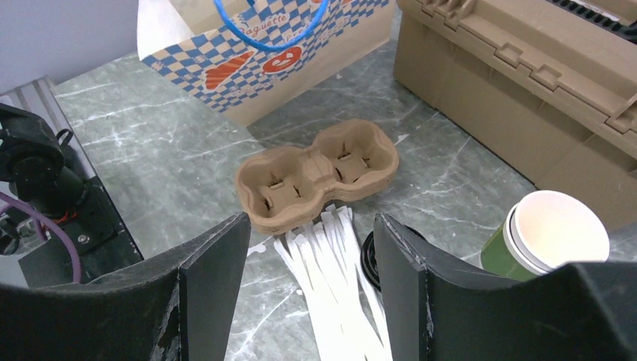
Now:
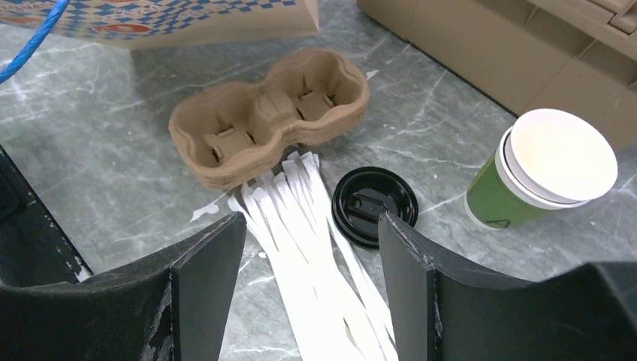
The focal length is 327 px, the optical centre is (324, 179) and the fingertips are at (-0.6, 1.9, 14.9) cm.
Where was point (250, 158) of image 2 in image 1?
[296, 212]
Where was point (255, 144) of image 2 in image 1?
[300, 197]
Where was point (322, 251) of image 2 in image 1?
[349, 293]
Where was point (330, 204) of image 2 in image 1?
[360, 253]
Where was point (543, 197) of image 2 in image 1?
[541, 268]
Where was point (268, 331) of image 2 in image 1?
[300, 358]
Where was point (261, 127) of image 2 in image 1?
[306, 185]
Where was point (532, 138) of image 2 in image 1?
[533, 218]
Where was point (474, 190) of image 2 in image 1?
[486, 251]
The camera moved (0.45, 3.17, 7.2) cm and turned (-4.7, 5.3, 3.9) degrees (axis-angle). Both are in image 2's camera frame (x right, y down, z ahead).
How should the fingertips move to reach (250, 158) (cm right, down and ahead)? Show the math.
Match in image 1: (296, 212)
Lens distortion: small
Without the rotation = (296, 212) rotated by (4.7, -5.3, -3.9) degrees = (267, 188)
Shift in y = 188 - 158 = 30 px
Pixels from centre = 188 - 179 = 9 px
Depth = (focal length · move down - pixels from centre · move ahead) / shift = (327 · 3.17 - 9 · 7.2) / 30 = (1036.59 - 64.8) / 30 = 971.79 / 30 = 32.4 cm
Right of the camera = (x - centre x) · depth / focal length = (250 - 324) · 32.4 / 327 = -7.3 cm
Down from the camera = (y - centre y) · depth / focal length = (158 - 179) · 32.4 / 327 = -2.1 cm
From the fingertips = (right, down, depth) - fingertips = (-7.3, -2.1, 32.4) - (-0.6, 1.9, 14.9) = (-6.7, -4.0, 17.5) cm
Between the fingers? no
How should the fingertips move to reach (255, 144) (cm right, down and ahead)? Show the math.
Match in image 1: (300, 197)
Lens distortion: small
Without the rotation = (300, 197) rotated by (4.7, -5.3, -3.9) degrees = (270, 173)
Shift in y = 173 - 144 = 29 px
Pixels from centre = 173 - 179 = -6 px
Depth = (focal length · move down - pixels from centre · move ahead) / shift = (327 · 3.17 - (-6) · 7.2) / 29 = (1036.59 - (-43.2)) / 29 = 1079.79 / 29 = 37.2 cm
Right of the camera = (x - centre x) · depth / focal length = (255 - 324) · 37.2 / 327 = -7.8 cm
Down from the camera = (y - centre y) · depth / focal length = (144 - 179) · 37.2 / 327 = -4.0 cm
From the fingertips = (right, down, depth) - fingertips = (-7.8, -4.0, 37.2) - (-0.6, 1.9, 14.9) = (-7.2, -5.9, 22.3) cm
Between the fingers? no
